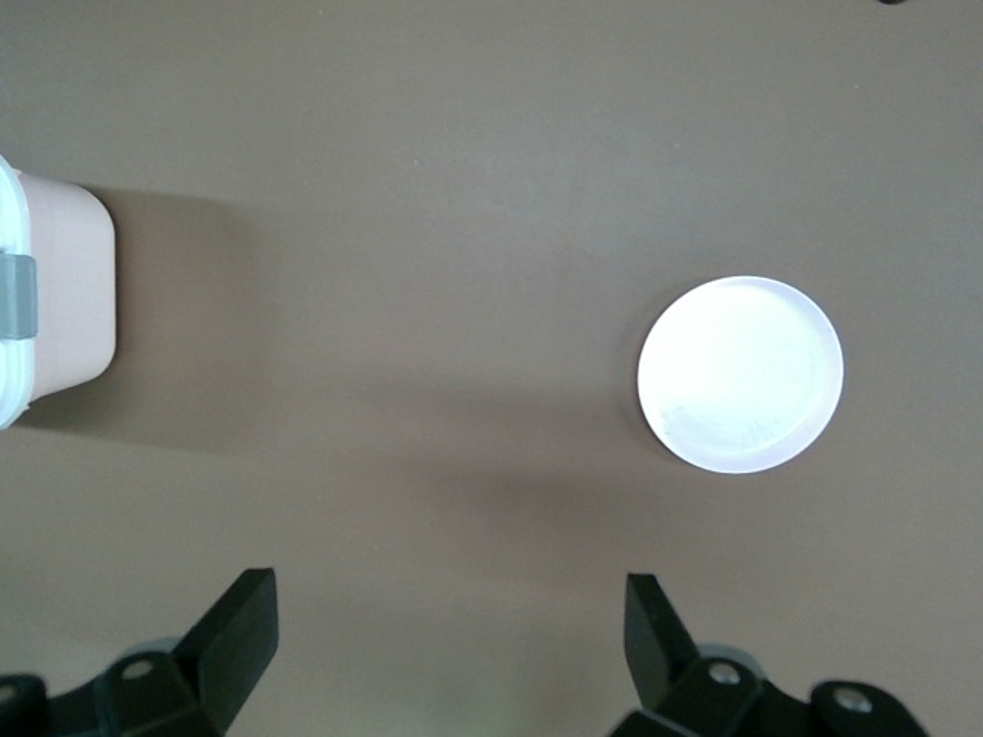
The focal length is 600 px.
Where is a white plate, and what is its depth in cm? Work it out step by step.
Pixel: (742, 356)
Edge pixels: (638, 374), (842, 374)
Size in pixels = 842 - 638 = 204 px
Physical size ~ 18.8 cm
Depth = focal length * physical size / size in pixels = 600 * 18.8 / 204 = 55.3 cm
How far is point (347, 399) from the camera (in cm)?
59.9
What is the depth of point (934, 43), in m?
0.505
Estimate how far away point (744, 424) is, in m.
0.569
